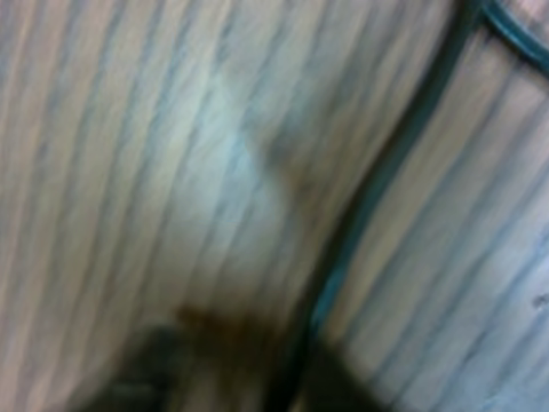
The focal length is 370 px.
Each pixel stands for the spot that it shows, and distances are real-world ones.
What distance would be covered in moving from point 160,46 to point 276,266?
67mm

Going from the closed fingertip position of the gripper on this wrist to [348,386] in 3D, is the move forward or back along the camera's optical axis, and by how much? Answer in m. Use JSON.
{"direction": "back", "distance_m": 0.030}

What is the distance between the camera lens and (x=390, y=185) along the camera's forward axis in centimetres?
9.6

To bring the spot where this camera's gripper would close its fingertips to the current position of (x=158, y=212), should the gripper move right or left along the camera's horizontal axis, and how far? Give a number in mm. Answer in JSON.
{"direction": "left", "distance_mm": 24}

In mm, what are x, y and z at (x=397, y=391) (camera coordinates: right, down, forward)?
(33, 50, 102)

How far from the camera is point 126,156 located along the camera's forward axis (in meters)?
0.102

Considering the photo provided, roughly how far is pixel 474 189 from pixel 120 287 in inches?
3.90

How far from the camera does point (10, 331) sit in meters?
0.113

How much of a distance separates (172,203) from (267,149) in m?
0.030

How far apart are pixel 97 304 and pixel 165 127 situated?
0.189 feet

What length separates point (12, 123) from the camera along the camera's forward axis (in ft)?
0.341

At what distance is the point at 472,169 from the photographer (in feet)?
0.308

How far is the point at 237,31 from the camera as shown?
9.5 centimetres

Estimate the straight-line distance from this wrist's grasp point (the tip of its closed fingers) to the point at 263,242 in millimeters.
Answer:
26

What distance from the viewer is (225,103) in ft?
0.320

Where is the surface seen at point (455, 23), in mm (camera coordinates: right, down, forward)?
(42, -42, 89)

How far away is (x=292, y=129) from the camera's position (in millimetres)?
97

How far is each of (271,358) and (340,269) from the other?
3.2 centimetres

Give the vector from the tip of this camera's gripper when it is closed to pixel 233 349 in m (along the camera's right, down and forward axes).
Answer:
(-0.003, 0.007, 0.011)

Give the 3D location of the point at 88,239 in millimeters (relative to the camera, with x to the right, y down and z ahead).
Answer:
(-55, 10, 106)

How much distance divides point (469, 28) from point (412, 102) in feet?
0.066

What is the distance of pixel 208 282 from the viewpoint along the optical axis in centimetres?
10.4
